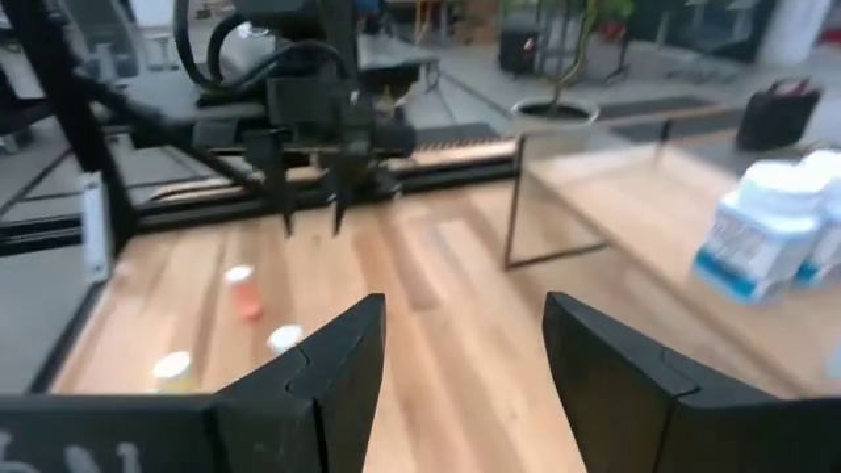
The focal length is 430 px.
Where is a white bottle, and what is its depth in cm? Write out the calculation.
Position in the image: (754, 250)
Opposite edges: (728, 293), (798, 165)
Size in pixels = sqrt((798 - 728)^2 + (293 - 165)^2) = 146 px
Physical size: about 9.0 cm
Distance = focal length * physical size / size in pixels = 430 * 9.0 / 146 = 26.5 cm
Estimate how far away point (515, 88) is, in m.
4.21
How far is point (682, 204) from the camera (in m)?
0.40
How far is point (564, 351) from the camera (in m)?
0.09
